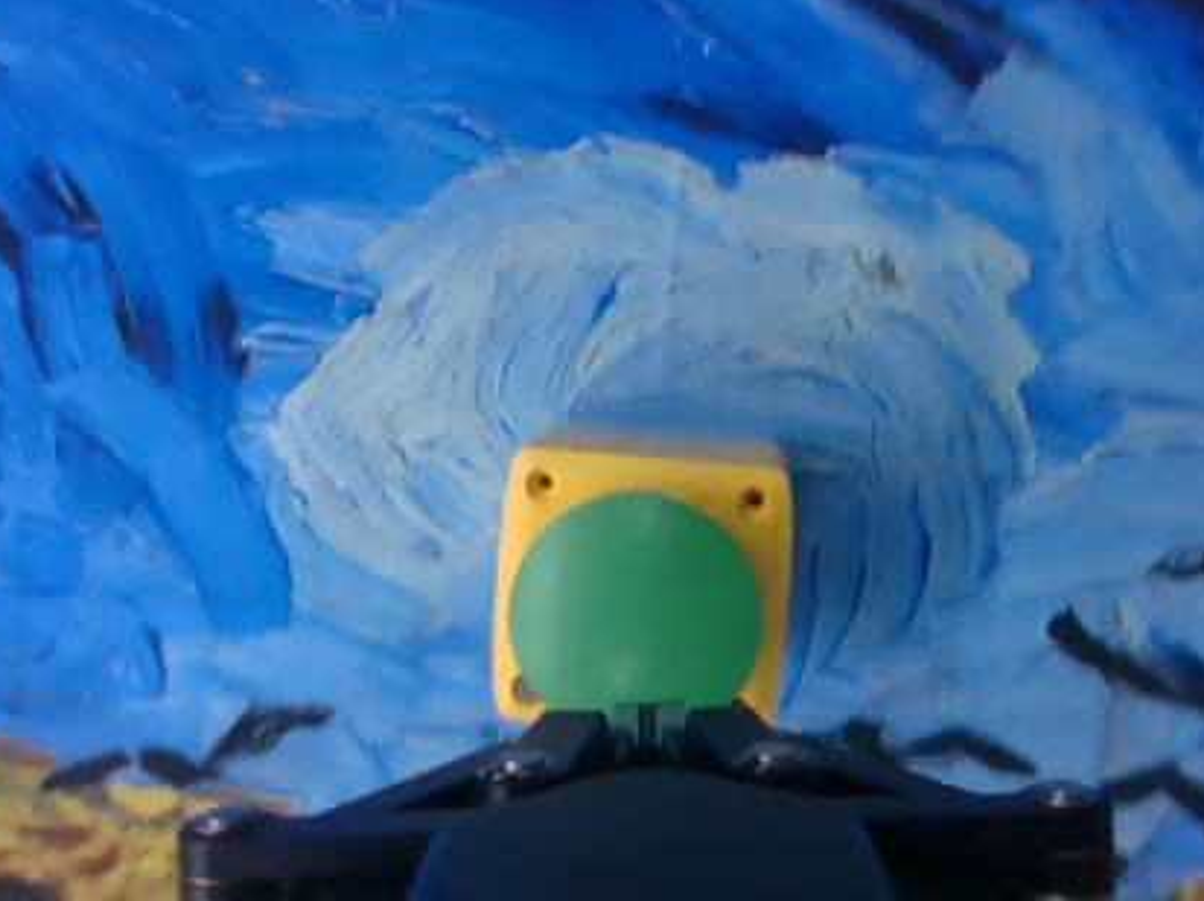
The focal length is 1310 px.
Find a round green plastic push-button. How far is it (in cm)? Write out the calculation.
Location: (634, 619)
Endpoints: (510, 605), (758, 597)
Apparent size = √((758 - 510)² + (605 - 597)²) = 248 px
Actual size ≈ 5.8 cm
Depth = focal length × actual size / apparent size = 1310 × 5.8 / 248 = 30.6 cm
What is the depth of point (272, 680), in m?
0.401
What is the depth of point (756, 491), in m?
0.327
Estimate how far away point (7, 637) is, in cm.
40.4
